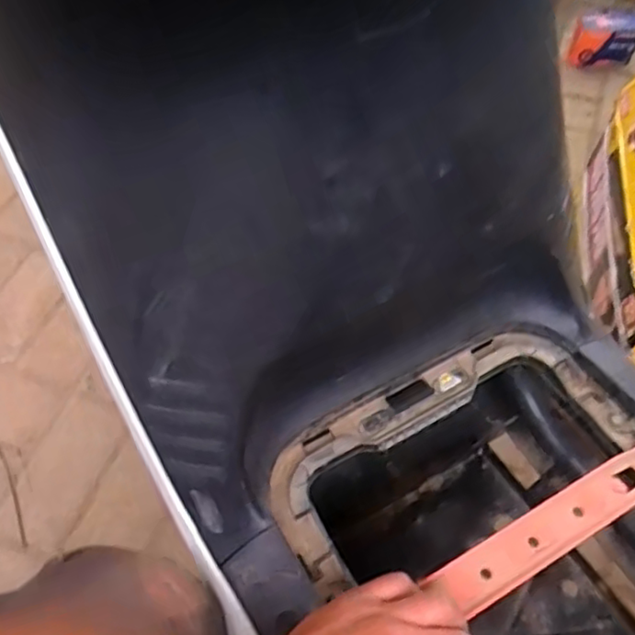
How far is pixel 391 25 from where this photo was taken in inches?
12.55

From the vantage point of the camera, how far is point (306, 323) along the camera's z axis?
1.303 feet

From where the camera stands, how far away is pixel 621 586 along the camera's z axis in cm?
72.5

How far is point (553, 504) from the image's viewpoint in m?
0.444

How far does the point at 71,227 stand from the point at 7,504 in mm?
551

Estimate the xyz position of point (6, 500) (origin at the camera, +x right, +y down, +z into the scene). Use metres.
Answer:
(-0.376, 0.221, 0.770)

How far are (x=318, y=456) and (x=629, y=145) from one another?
2.045 feet

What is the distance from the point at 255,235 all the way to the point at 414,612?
23.2 centimetres

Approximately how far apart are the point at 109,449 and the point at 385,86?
629 mm

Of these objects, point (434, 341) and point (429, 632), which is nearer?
point (429, 632)

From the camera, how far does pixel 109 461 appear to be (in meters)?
0.801

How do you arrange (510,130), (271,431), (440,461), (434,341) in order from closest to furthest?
(510,130)
(271,431)
(434,341)
(440,461)

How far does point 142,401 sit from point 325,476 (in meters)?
0.268

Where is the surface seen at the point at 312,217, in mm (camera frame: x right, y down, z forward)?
(-3, -56, 359)

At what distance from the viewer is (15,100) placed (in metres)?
0.442

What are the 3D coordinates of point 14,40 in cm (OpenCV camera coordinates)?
(-17.5, -16.0, 36.9)

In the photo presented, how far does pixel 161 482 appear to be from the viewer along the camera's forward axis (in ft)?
1.470

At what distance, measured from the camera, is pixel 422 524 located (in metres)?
0.612

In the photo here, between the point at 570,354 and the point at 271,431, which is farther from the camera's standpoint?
the point at 570,354

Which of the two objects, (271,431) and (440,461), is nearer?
(271,431)

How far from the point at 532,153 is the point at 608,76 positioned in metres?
1.019

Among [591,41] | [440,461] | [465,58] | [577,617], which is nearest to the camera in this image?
[465,58]

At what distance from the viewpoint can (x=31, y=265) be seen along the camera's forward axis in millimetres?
985
